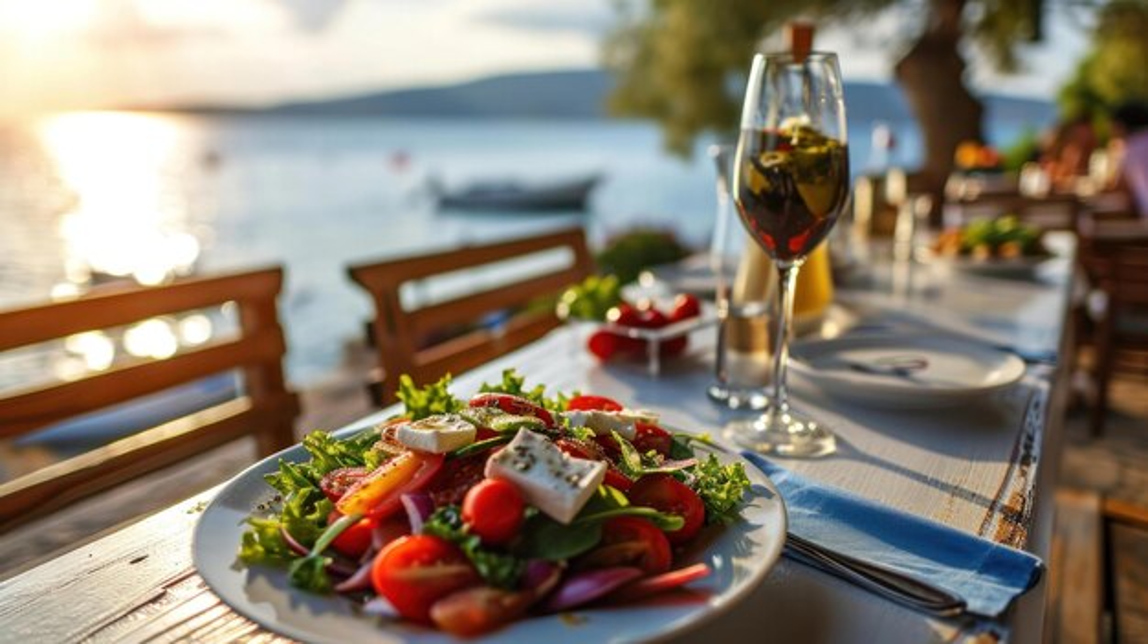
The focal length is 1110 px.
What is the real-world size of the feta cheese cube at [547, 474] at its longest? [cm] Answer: 4.4 centimetres
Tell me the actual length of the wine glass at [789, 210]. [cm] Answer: 24.0 centimetres
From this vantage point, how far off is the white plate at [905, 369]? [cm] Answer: 83.2 centimetres
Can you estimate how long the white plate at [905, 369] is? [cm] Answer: 17.4 centimetres
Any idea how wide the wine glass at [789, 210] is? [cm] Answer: 6.5 centimetres
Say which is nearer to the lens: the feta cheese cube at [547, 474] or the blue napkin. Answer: the feta cheese cube
